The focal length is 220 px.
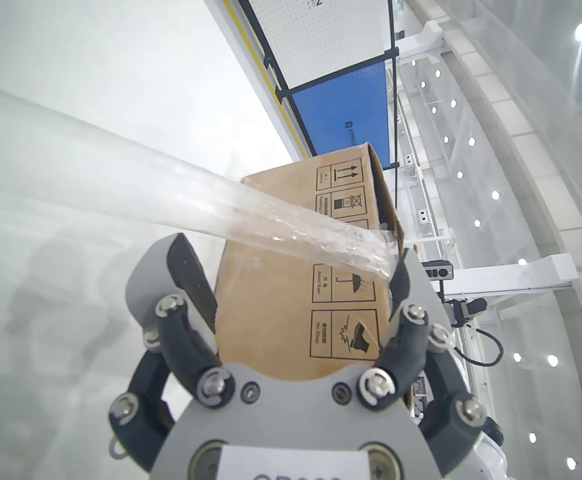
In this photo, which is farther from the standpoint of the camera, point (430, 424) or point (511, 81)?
point (511, 81)

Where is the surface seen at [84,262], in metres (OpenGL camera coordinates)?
(-0.128, -0.014, -0.125)

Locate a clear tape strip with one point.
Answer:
(273, 224)

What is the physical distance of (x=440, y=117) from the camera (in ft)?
19.635

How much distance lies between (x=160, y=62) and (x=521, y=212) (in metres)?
6.308

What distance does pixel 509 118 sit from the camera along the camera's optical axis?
164.73 inches

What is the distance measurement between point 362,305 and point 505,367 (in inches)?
283.40

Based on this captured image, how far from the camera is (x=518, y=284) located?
3.782 meters

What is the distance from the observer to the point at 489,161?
15.648ft

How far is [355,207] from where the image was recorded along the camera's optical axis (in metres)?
0.197

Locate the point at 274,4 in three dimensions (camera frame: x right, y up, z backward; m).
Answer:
(-0.166, 1.808, -1.542)

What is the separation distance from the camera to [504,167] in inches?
178.78

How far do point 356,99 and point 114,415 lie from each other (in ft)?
8.764

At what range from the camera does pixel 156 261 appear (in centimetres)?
8.4

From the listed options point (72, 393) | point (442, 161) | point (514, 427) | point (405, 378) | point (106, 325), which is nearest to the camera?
point (405, 378)

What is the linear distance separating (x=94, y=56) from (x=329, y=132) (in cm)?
269.9

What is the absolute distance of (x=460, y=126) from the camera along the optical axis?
537.5 centimetres

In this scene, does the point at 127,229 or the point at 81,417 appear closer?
the point at 81,417
